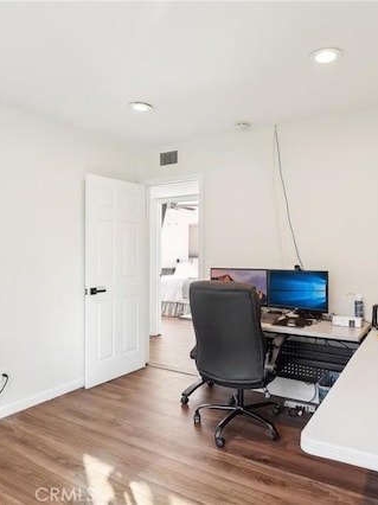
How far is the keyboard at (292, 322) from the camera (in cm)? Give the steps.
Edges: (272, 321), (312, 321)
Actual size ≈ 31.8 cm
Size in pixels = 312 − 272 = 40 px
Focal length ≈ 360 px
Depth = focal length × actual size ÷ size in pixels = 360 × 31.8 ÷ 40 = 286.2 cm
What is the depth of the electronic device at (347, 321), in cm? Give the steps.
Edges: (331, 320), (362, 322)
Actual size ≈ 23.8 cm
Size in pixels = √((362 − 331)² + (322 − 320)²) = 31 px
Depth = focal length × actual size ÷ size in pixels = 360 × 23.8 ÷ 31 = 276.4 cm
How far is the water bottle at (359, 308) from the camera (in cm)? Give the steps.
Edges: (359, 294), (359, 317)
Actual size ≈ 18.6 cm
Size in pixels = 317 − 294 = 23 px
Depth = focal length × actual size ÷ size in pixels = 360 × 18.6 ÷ 23 = 291.1 cm
